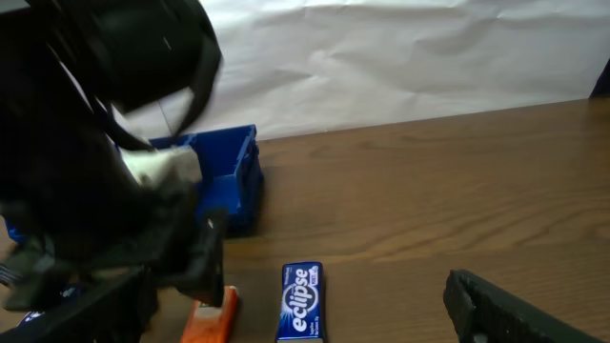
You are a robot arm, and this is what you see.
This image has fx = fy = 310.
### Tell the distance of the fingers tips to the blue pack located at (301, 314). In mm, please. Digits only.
167

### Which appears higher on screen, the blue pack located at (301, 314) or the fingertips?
the fingertips

